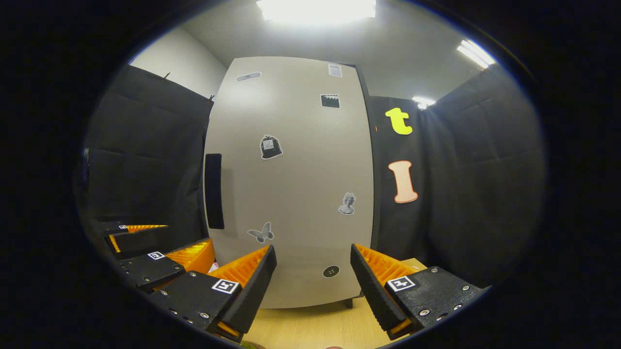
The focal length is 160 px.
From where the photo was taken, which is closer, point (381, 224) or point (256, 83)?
point (256, 83)

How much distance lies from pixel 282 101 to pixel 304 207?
0.227m

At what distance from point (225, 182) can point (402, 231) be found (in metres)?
0.969

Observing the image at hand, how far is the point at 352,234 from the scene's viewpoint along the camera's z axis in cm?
28.6

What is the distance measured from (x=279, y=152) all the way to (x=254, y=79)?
0.626 ft

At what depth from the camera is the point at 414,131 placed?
95.2cm

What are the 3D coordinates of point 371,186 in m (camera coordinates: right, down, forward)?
(0.127, 0.020, 0.309)

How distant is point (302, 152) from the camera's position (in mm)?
266

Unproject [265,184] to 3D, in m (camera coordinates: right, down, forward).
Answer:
(-0.074, 0.011, 0.241)

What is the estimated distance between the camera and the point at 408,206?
0.809 m

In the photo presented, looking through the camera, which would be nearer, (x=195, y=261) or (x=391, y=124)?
(x=195, y=261)

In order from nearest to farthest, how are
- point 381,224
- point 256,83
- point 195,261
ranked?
point 195,261, point 256,83, point 381,224

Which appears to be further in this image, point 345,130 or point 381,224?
point 381,224

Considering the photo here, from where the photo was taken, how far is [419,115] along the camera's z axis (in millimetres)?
990

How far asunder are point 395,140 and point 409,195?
0.433 meters

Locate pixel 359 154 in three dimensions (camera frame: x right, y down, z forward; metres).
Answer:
(0.098, -0.056, 0.304)

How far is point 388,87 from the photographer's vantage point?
107.8cm

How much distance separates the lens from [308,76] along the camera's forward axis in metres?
0.280

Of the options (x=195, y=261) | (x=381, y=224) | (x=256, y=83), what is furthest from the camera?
(x=381, y=224)

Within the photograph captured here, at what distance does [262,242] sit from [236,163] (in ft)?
0.502

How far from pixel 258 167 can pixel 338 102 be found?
0.232 m

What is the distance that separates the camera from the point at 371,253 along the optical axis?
0.119 metres

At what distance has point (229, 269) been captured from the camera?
8.6 cm
